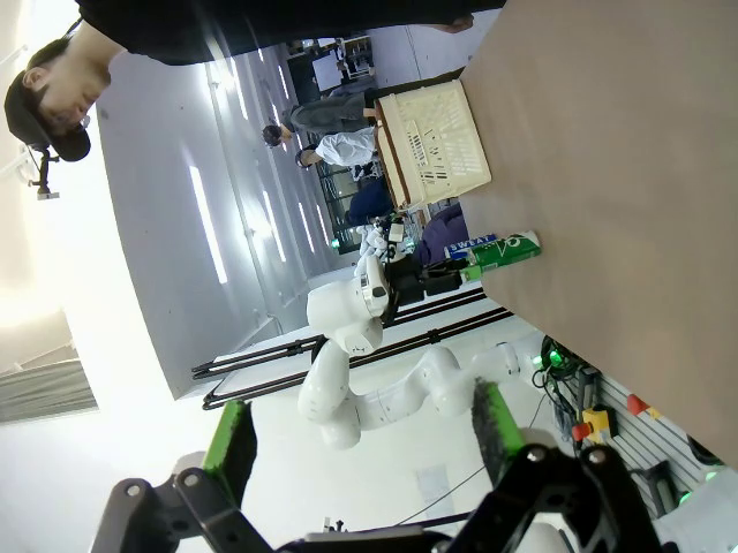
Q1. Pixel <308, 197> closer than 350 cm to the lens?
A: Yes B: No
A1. B

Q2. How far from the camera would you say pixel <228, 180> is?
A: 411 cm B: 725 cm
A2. A

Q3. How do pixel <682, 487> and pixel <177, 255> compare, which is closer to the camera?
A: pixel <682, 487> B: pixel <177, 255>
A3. A

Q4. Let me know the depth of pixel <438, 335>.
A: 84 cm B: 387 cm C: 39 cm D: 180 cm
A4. D

